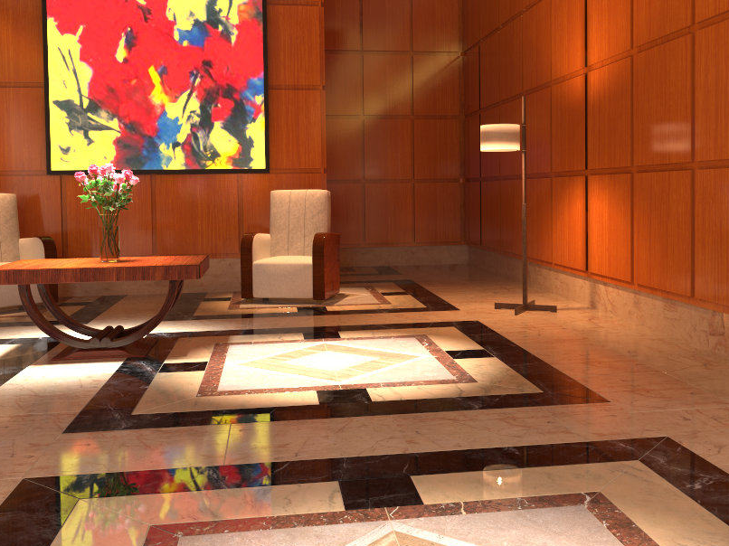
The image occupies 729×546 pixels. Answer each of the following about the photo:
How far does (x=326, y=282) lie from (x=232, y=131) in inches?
72.3

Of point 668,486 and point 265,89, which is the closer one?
point 668,486

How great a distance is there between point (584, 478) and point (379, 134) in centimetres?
770

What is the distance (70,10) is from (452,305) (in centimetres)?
434

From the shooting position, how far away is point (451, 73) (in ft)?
32.6

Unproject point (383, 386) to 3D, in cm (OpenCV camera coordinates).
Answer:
(9, 54, 391)

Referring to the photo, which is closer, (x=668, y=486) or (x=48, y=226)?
(x=668, y=486)

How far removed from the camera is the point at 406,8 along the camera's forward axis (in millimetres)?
9805

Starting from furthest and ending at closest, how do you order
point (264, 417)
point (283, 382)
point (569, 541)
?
1. point (283, 382)
2. point (264, 417)
3. point (569, 541)

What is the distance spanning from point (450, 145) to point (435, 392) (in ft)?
21.9

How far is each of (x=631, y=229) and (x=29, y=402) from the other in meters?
3.87

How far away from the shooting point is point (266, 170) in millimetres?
7581

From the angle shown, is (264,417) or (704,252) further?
(704,252)

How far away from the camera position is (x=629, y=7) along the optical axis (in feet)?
17.4

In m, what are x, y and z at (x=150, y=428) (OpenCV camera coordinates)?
(-0.85, 0.62, 3.30)

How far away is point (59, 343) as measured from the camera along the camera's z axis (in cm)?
521

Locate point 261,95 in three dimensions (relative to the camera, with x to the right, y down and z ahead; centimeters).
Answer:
(-97, -168, 751)

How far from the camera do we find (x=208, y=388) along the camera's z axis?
156 inches

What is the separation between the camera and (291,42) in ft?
24.8

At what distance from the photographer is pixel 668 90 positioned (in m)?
4.83

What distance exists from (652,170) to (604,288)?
121cm

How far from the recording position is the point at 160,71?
7.38 metres

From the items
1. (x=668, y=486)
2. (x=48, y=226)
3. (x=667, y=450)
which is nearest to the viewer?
(x=668, y=486)
